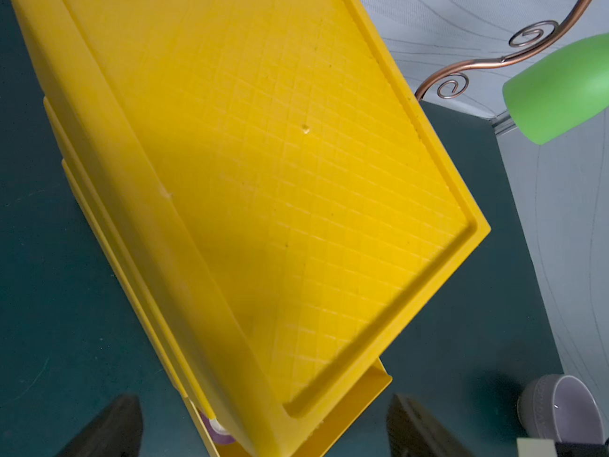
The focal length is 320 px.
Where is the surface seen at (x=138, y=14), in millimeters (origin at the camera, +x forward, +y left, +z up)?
(125, 69, 83)

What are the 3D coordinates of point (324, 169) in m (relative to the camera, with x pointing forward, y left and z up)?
(0.157, -0.009, 0.027)

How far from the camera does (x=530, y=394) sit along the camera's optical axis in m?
0.497

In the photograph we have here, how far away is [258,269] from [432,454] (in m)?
0.078

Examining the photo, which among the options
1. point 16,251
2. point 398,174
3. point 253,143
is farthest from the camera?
point 16,251

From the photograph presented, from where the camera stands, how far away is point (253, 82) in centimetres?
14.8

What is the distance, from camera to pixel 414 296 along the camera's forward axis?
16.2 cm

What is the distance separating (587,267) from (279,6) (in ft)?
2.342

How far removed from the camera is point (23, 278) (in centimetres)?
24.4

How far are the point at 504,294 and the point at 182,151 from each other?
24.45 inches

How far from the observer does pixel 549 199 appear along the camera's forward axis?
676 mm

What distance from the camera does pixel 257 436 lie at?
108 mm

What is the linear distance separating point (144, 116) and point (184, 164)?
23mm

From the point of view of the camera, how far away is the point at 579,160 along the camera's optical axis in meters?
0.642

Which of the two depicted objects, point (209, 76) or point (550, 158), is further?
point (550, 158)

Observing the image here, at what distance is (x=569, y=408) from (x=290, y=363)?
57.1 cm

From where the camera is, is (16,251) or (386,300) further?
(16,251)

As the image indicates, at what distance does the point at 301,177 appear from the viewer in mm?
149

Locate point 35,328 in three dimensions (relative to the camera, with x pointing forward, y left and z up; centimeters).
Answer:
(24.0, 22.8, -7.9)

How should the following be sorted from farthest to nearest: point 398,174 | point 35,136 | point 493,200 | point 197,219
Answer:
point 493,200 > point 35,136 > point 398,174 > point 197,219

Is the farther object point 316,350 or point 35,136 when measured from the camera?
point 35,136

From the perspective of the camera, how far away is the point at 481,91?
657 millimetres

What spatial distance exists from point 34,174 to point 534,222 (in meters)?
0.825
